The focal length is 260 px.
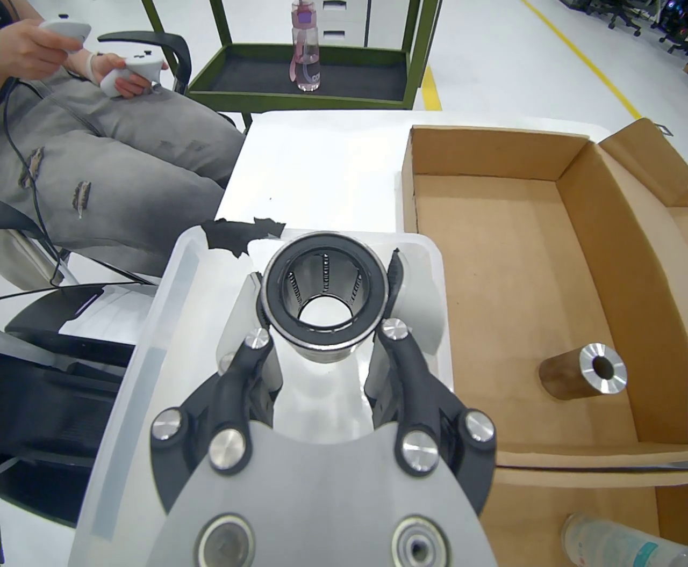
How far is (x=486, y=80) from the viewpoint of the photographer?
1.58 m

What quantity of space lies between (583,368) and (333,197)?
0.997 ft

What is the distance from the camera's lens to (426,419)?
0.06 m

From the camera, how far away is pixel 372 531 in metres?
0.04

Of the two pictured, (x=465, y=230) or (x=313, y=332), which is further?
(x=465, y=230)

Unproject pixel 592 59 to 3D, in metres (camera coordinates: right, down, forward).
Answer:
(2.090, -1.753, 1.815)

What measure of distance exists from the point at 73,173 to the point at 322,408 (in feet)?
1.72

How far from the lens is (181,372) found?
0.24 meters

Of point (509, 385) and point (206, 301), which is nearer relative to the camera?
point (509, 385)

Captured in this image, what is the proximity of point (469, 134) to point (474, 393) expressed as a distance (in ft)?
0.92

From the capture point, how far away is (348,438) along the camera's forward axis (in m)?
0.21

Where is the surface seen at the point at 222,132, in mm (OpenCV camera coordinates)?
(-233, -281, 503)

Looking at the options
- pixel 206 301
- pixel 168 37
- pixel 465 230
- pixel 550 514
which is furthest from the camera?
pixel 168 37

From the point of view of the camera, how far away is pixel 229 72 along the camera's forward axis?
2.814ft

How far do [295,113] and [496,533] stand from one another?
0.57m

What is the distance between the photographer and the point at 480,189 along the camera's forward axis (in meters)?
0.33

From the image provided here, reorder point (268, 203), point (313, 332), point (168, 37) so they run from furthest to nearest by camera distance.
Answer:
point (168, 37)
point (268, 203)
point (313, 332)

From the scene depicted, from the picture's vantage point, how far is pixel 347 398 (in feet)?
0.75

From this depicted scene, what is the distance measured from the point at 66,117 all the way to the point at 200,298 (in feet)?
1.61

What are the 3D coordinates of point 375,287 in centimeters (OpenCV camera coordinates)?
(1.5, 0.6, 10.5)

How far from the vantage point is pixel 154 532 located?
185mm

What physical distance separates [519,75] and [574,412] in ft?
7.52

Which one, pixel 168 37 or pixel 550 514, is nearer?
pixel 550 514
